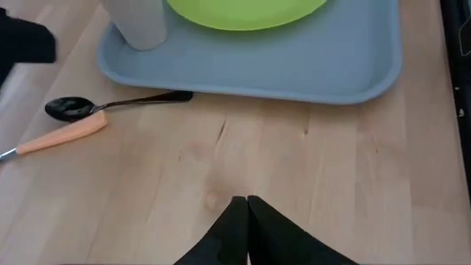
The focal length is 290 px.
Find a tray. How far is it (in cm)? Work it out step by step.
Position in the image: (324, 60)
Endpoints: (97, 52), (401, 52)
Size in the image = 401 − 97 = 304 px
True size ≈ 35.5 cm
Depth = focal length × true size / size in the image = 290 × 35.5 / 304 = 33.9 cm
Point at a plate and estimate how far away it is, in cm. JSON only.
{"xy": [223, 14], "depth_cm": 39.1}
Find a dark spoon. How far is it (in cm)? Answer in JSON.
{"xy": [68, 109], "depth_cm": 33.7}
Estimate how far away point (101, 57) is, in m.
0.350
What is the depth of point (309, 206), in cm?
26.5
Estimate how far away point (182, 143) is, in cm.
31.1
